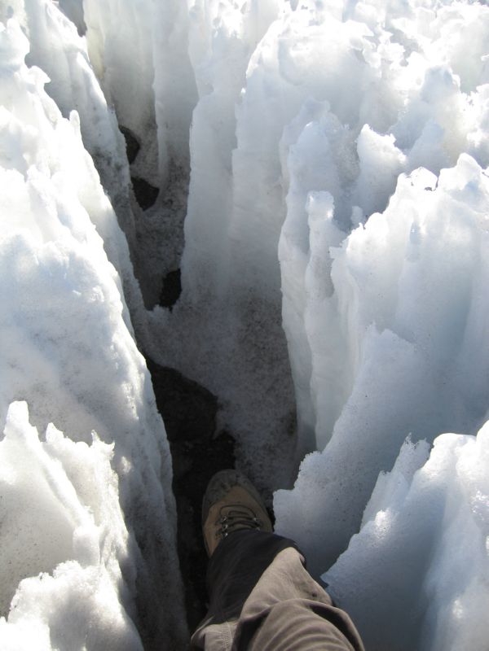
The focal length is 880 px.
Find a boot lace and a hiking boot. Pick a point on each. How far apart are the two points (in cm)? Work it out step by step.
Boot lace: at (236, 520), depth ≈ 134.4 cm
Hiking boot: at (231, 508), depth ≈ 137.5 cm
Gap in the image plane ≈ 1.5 cm
Depth gap = 137.5 − 134.4 = 3.1 cm
Distance = √(gap in the image plane² + depth gap²) = √(1.5² + 3.1²) = 3.4 cm
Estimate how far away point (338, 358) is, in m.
1.260
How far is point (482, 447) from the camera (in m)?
0.938
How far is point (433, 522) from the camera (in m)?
0.993
